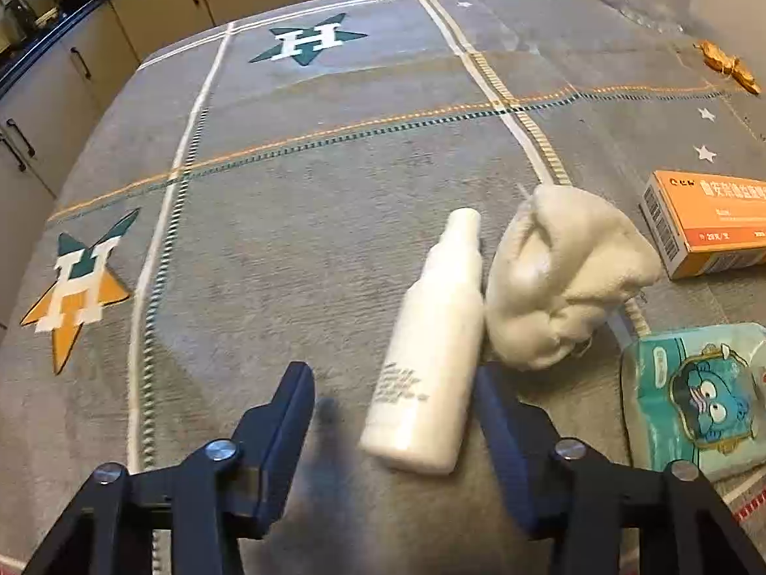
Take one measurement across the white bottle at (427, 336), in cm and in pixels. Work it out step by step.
True size ≈ 2.9 cm
Endpoints: (393, 328), (481, 350)
Size in the image = √((481 − 393)² + (350 − 328)²) = 91 px
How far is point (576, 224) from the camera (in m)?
0.10
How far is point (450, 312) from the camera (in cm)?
12.3
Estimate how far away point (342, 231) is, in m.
0.18
